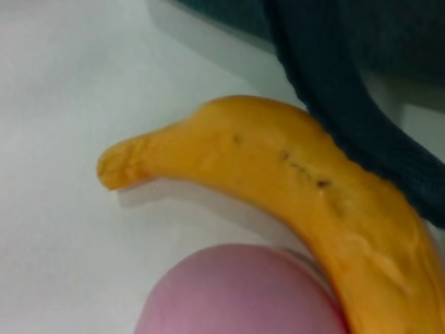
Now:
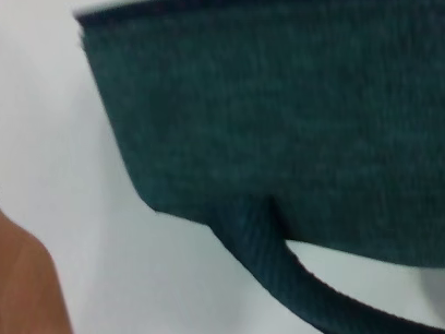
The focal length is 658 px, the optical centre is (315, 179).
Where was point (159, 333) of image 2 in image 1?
out of view
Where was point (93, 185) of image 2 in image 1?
out of view
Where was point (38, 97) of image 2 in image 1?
out of view
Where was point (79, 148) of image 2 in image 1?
out of view
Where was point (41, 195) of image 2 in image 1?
out of view
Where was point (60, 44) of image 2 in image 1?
out of view
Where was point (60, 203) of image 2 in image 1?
out of view
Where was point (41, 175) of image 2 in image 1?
out of view
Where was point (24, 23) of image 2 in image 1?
out of view
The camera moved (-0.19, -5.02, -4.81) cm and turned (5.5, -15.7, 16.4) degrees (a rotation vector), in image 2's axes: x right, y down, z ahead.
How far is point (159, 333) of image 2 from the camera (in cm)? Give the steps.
Match in image 1: out of view, so can't triangulate
Estimated depth: about 33.1 cm
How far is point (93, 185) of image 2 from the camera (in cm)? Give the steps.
Match in image 1: out of view, so can't triangulate
Estimated depth: about 36.5 cm
